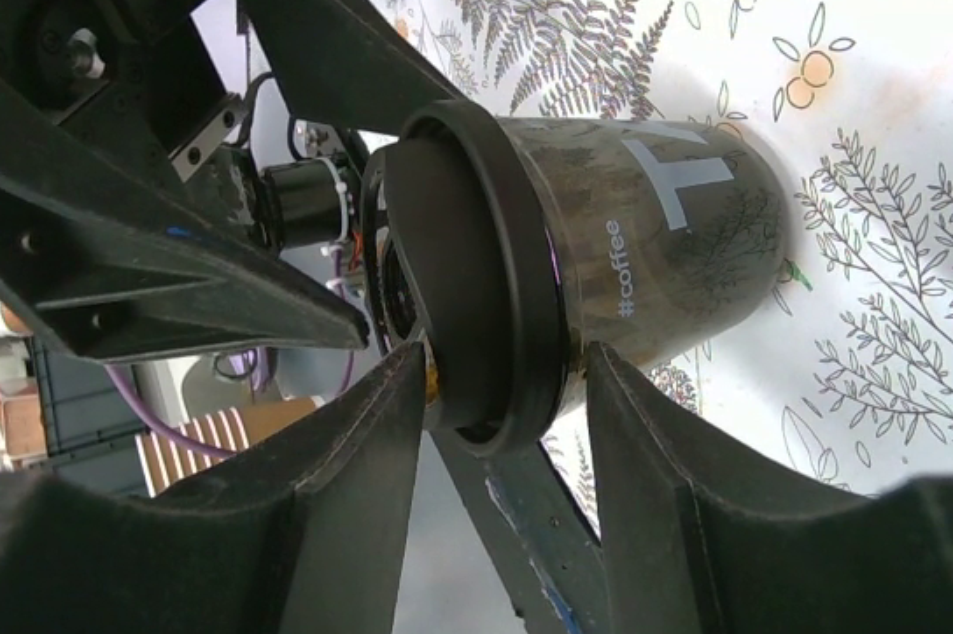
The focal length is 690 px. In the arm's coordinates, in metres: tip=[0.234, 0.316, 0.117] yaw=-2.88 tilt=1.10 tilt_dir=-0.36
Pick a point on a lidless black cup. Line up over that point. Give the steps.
Lidless black cup: pixel (550, 235)
Where the gripper would land: (504, 357)
Offset right in the image ≈ 0.005 m
Offset up in the image ≈ 0.028 m
Image right, in the arm's axes = (cos(yaw), sin(yaw)) = (cos(-2.88), sin(-2.88)) = (-0.966, -0.259)
Image up, in the arm's axes = (-sin(yaw), cos(yaw)) = (0.259, -0.966)
Move = offset right × image right + offset up × image up = 0.005 × (-0.966, -0.259) + 0.028 × (0.259, -0.966) = (0.002, -0.028) m
Goal = tip + move = (0.234, 0.316) + (0.002, -0.028) = (0.236, 0.288) m
Length of the move = √(0.002² + (-0.028)²) = 0.028 m
Lined up before the move (within 0.02 m)? 0.028 ≥ 0.02, so no
